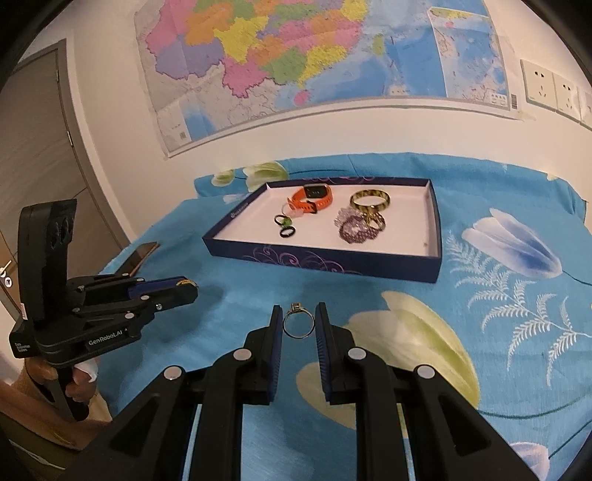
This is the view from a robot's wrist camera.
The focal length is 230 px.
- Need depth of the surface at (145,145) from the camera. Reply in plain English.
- It's roughly 63.0 cm from the lens.
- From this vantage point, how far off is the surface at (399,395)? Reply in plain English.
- Depth: 6.1 cm.
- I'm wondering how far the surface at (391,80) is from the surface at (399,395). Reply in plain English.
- Close to 43.8 cm.
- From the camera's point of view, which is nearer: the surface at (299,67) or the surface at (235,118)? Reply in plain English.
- The surface at (299,67) is the nearer one.
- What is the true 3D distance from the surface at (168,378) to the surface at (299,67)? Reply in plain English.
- About 48.8 cm apart.
